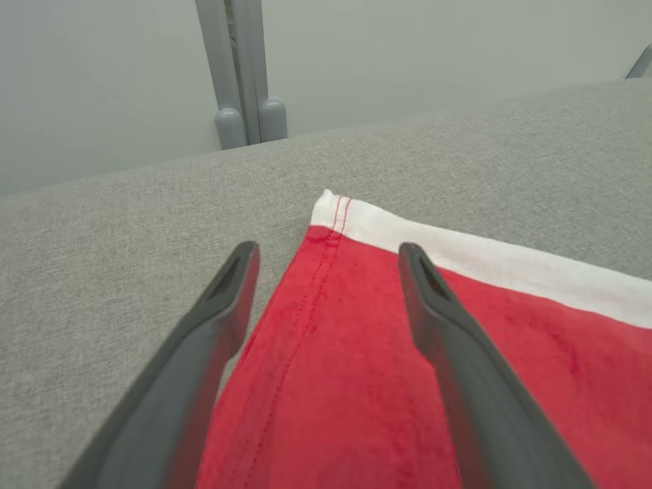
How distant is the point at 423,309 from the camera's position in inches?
3.16

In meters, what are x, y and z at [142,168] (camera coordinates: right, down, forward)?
(-0.137, -0.057, 0.254)

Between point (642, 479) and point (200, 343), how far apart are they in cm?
15.4

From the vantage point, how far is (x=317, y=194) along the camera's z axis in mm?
219

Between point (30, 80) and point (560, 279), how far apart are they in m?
0.54

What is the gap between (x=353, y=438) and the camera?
112 mm

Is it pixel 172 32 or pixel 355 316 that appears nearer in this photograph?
pixel 355 316

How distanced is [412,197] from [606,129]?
0.22 meters

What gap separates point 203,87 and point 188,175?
28.5 centimetres

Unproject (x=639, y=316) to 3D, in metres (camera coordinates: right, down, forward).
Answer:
(0.145, 0.033, 0.159)

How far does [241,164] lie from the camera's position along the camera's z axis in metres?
0.25

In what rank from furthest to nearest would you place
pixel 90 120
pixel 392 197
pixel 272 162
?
pixel 90 120 > pixel 272 162 > pixel 392 197

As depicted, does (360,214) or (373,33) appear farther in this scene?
(373,33)

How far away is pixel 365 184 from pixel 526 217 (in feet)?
0.33

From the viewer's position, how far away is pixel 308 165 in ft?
0.80

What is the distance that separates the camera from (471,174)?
0.24m

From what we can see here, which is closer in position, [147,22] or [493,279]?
[493,279]

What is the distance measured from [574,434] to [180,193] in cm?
22.9

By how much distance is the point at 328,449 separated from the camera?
0.11 m

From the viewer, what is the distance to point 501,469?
0.05m

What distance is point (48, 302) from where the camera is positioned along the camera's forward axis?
0.16 metres

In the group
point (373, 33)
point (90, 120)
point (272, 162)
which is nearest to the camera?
point (272, 162)

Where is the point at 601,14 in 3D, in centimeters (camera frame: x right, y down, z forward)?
(53.0, -44.2, 64.2)
